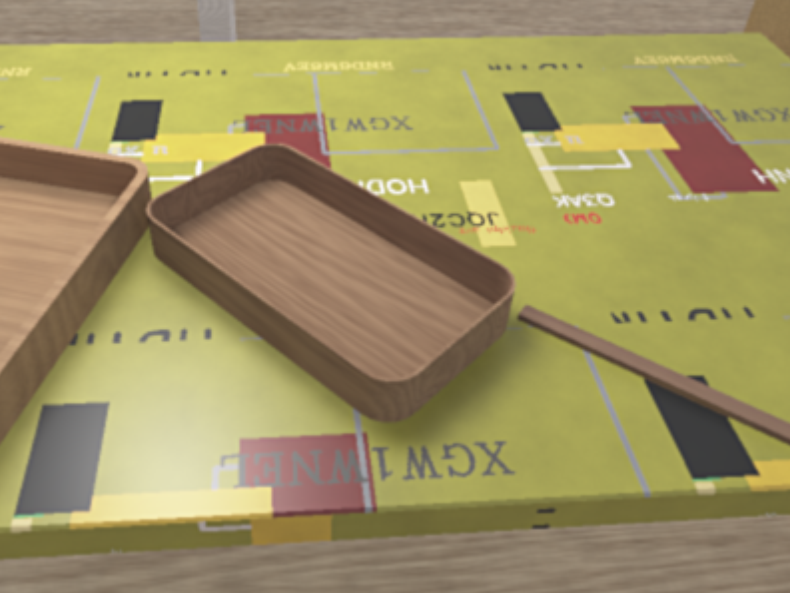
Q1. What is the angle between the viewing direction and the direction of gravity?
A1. approx. 47°

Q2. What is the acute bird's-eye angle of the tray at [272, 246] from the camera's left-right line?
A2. approx. 40°

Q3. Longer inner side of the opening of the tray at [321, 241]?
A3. approx. 24 cm

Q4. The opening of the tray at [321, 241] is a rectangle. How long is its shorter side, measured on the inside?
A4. approx. 13 cm

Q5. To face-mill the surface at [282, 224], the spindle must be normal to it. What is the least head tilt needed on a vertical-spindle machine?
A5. approx. 0°

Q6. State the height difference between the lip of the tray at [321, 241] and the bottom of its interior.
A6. approx. 3 cm

